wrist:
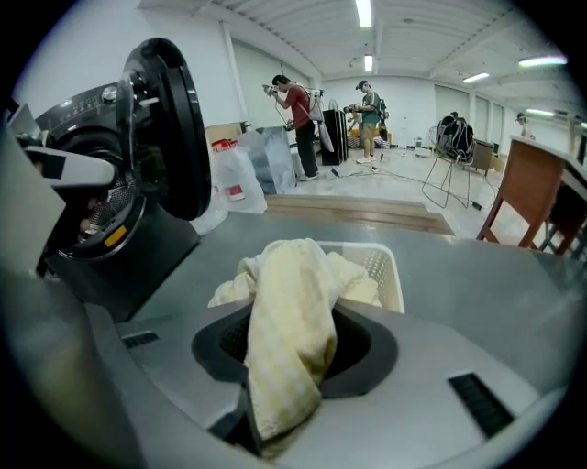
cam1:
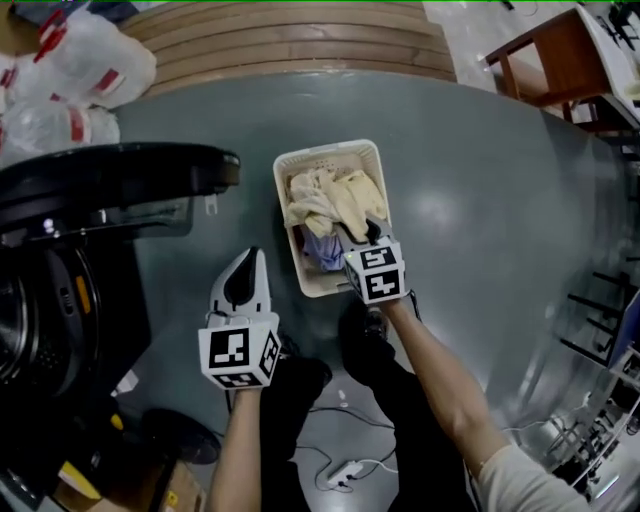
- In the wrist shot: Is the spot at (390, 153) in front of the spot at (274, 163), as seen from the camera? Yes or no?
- no
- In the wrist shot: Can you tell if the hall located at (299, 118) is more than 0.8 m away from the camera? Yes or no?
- yes
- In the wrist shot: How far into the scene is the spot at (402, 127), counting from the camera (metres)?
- 3.77 m
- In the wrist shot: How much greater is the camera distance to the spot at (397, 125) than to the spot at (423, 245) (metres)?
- 3.43 m
